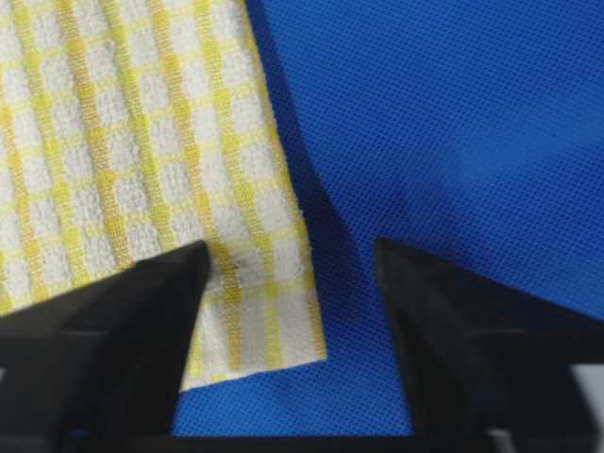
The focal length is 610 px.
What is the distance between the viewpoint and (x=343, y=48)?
0.165 metres

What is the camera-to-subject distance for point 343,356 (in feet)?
0.535

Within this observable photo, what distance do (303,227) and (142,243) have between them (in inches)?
1.78

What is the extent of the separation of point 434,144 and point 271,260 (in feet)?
0.173

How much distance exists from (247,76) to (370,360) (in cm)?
8.3

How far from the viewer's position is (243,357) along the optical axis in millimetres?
161

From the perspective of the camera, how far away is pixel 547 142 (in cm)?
15.8

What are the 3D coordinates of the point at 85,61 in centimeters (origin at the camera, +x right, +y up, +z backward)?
(-5.9, 4.8, -17.1)

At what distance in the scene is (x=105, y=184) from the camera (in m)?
0.169

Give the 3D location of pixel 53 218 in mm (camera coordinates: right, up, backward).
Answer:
(-68, 5, -171)

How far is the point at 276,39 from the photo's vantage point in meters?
0.167

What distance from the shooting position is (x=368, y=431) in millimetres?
162

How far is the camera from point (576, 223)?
0.156 meters

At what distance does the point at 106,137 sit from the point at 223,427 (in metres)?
0.086

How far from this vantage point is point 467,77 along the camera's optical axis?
0.528ft

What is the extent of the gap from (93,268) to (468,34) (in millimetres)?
119

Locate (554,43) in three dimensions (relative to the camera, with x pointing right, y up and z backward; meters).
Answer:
(0.066, 0.050, -0.158)

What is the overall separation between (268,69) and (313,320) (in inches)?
2.72
